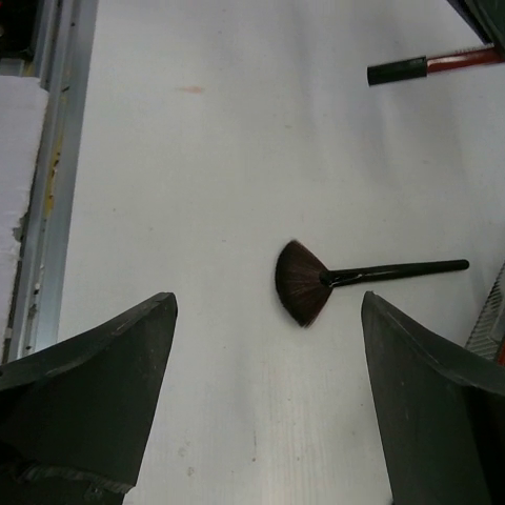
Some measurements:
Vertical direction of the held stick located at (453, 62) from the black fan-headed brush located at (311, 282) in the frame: up
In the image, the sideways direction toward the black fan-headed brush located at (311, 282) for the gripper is right.
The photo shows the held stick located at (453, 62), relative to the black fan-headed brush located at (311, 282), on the right.
